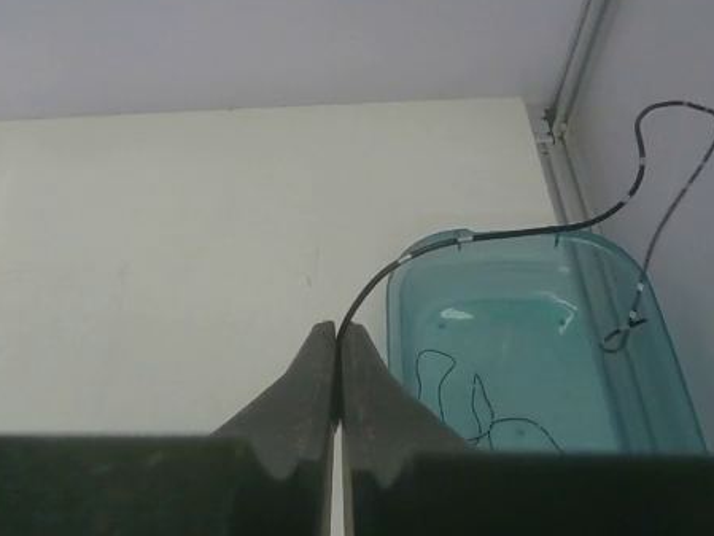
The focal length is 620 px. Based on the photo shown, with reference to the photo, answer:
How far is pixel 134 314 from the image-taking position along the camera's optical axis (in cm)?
68.7

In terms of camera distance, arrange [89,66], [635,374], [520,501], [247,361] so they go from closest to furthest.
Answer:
1. [520,501]
2. [635,374]
3. [247,361]
4. [89,66]

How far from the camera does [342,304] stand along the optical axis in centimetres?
69.0

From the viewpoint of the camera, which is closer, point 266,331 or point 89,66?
point 266,331

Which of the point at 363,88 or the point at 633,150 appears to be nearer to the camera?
the point at 633,150

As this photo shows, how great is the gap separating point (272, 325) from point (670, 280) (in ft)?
1.341

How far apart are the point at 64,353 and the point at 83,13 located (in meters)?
0.407

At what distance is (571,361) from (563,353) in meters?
0.011

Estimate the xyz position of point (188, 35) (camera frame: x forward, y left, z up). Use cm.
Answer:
(76.5, 21.1, 29.1)

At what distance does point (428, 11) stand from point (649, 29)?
251 millimetres

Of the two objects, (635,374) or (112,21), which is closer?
(635,374)

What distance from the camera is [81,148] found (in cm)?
82.9

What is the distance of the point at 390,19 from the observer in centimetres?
76.0

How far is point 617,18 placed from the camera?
713 millimetres

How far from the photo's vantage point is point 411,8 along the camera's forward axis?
74.7cm

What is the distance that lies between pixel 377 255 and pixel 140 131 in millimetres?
387

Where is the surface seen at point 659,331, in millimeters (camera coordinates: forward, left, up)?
(558, -270, -56)

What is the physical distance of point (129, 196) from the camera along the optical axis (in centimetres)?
78.1

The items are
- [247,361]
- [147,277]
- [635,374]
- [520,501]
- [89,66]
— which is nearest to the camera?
[520,501]

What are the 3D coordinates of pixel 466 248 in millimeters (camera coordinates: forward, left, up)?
(640, -113, 20)

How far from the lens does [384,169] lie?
801mm

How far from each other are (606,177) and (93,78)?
67.4 cm

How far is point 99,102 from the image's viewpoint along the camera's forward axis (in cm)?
84.4
